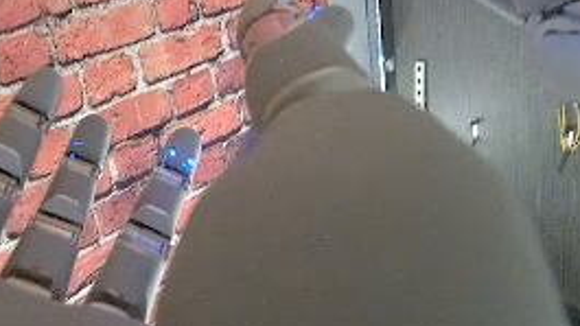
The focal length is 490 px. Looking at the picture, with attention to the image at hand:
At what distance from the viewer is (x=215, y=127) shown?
3.024 ft

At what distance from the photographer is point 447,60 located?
2.150 metres

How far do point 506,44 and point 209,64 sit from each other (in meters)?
1.425

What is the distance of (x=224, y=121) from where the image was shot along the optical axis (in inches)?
36.79

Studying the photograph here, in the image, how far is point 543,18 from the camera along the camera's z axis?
0.755 ft

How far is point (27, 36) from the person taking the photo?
2.089 ft

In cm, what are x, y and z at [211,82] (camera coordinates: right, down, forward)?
(-14.8, -13.7, 89.7)

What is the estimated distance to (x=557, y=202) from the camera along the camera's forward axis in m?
2.063

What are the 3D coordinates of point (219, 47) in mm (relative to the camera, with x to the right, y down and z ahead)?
(-132, -196, 902)

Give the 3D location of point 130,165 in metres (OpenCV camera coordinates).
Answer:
(-0.270, 0.002, 0.792)

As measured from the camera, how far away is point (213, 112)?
0.912 m

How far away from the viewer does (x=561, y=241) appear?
6.883 feet

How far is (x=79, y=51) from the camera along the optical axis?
0.699 m

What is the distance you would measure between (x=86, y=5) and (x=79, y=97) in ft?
0.422
